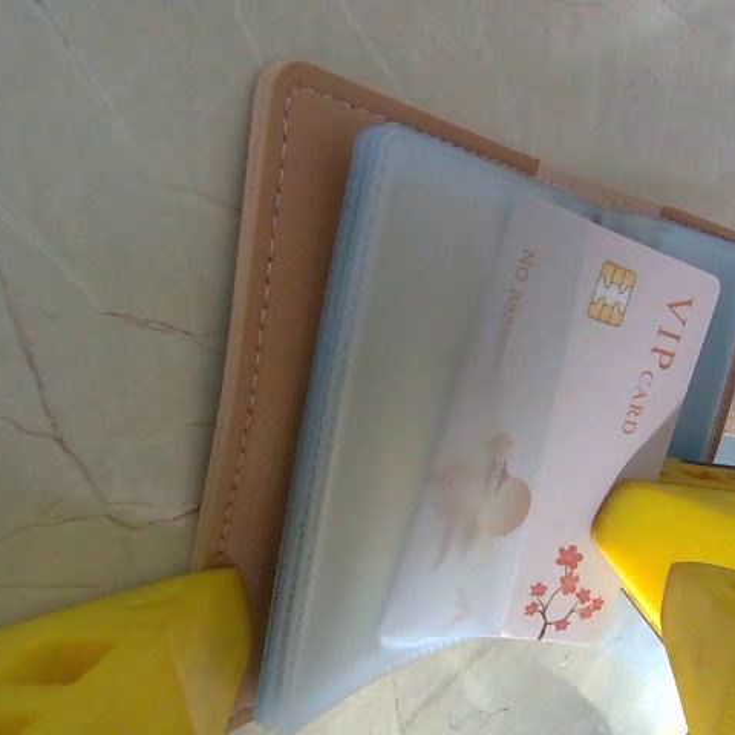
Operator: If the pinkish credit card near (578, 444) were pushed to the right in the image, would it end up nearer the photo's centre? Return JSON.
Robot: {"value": "no"}
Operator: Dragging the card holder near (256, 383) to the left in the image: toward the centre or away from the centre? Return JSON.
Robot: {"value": "away from the centre"}
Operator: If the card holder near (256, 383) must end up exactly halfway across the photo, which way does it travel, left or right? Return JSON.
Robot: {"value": "right"}
